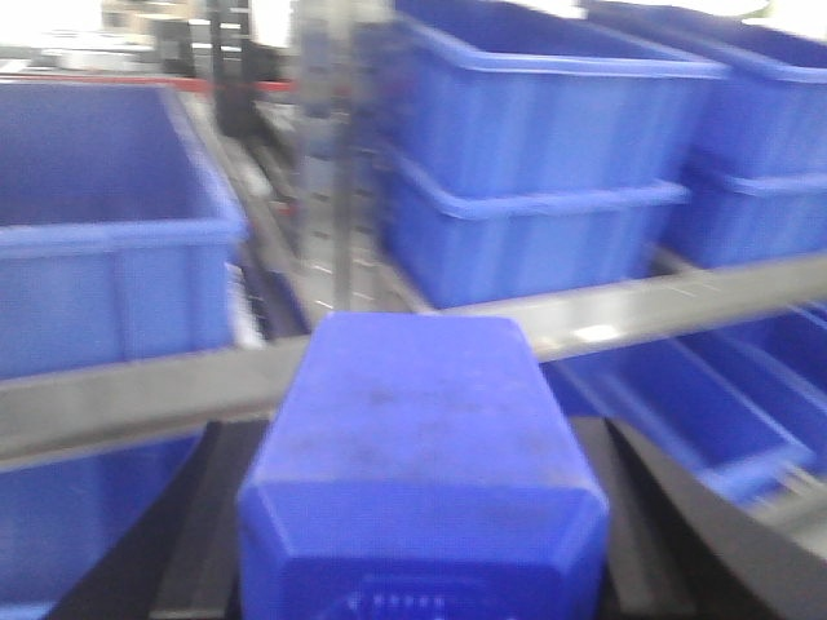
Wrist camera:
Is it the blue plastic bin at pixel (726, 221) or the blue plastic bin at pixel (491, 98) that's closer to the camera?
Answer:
the blue plastic bin at pixel (491, 98)
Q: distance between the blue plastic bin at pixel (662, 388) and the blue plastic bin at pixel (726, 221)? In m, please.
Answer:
0.648 m
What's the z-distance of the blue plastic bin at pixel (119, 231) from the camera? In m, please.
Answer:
0.582 m
